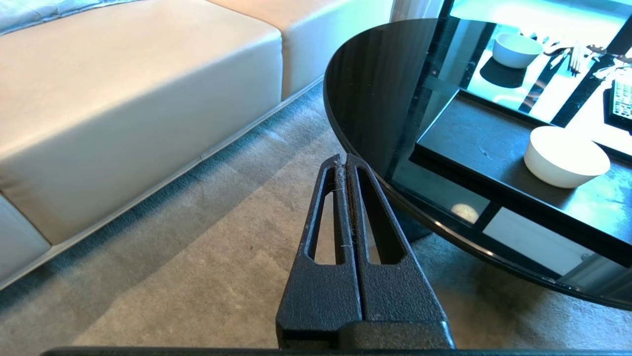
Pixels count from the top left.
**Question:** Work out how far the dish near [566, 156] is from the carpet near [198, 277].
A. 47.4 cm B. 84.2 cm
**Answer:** B.

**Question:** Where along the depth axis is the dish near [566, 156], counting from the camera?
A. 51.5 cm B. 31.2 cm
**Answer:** A.

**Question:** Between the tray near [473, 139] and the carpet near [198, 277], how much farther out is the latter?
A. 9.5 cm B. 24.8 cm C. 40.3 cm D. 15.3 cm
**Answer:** B.

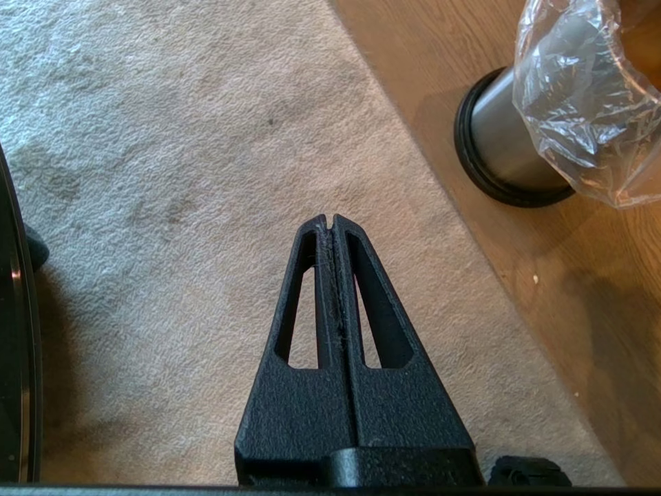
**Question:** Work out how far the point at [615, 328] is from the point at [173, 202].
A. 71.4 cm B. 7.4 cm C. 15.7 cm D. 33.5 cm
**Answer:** A.

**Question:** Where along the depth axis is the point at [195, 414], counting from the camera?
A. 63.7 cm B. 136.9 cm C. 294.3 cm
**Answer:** A.

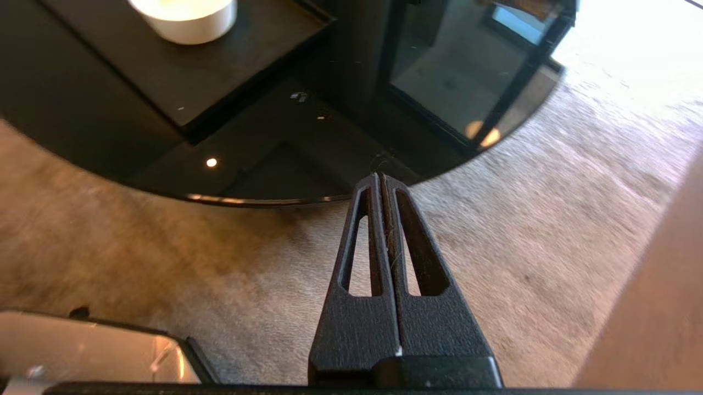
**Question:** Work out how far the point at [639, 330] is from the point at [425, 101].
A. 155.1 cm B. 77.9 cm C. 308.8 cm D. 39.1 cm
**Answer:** B.

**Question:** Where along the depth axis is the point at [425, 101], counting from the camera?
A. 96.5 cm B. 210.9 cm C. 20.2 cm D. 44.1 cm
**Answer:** D.

